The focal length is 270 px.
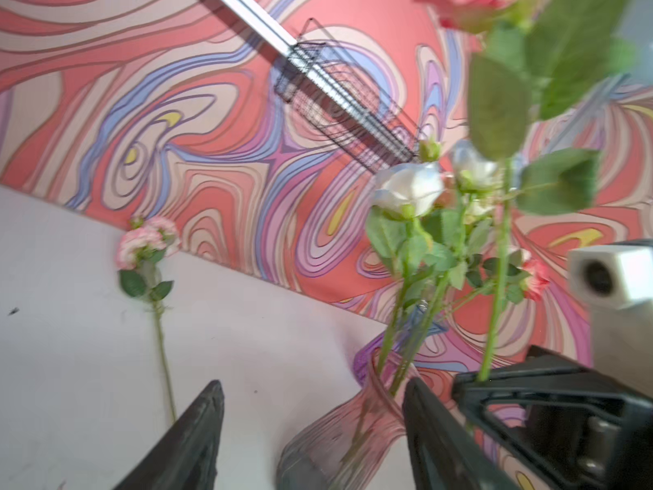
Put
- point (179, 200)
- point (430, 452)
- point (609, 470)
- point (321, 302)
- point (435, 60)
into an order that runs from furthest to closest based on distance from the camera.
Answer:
point (321, 302) > point (435, 60) > point (179, 200) > point (609, 470) > point (430, 452)

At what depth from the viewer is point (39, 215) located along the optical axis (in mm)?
437

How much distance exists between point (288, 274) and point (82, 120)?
541mm

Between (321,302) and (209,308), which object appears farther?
(321,302)

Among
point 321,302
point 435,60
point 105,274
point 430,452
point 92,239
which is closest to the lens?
point 430,452

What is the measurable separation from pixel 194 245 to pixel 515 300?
2.492 feet

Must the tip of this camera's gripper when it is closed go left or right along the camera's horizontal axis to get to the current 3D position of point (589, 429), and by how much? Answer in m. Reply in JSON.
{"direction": "right", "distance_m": 0.147}

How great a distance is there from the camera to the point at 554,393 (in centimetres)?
15.8

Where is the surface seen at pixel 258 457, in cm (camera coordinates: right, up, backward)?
(-9.4, -27.1, -37.3)

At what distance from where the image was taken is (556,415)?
0.171 meters

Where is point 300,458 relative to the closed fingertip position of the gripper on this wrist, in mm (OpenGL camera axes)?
(-29, -205, -257)

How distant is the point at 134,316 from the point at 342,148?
0.529 m

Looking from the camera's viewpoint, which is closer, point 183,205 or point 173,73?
point 173,73

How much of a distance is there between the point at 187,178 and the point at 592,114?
110.3 cm

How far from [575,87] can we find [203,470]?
0.811ft

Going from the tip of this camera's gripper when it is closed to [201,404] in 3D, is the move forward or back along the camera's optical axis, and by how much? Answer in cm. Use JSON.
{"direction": "back", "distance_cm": 1.7}

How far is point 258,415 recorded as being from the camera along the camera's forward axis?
1.374ft

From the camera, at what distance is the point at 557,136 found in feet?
2.801

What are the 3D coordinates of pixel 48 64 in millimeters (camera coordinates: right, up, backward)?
(-450, 272, -413)

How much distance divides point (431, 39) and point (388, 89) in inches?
5.17

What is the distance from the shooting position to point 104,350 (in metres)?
0.346

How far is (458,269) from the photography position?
0.411 metres

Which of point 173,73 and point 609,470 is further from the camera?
point 173,73

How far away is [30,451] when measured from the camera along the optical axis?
0.802 ft

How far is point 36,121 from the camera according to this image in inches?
17.29

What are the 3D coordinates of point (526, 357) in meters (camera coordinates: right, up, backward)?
(0.150, -0.079, -0.217)

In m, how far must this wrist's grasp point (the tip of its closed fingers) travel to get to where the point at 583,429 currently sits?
0.165
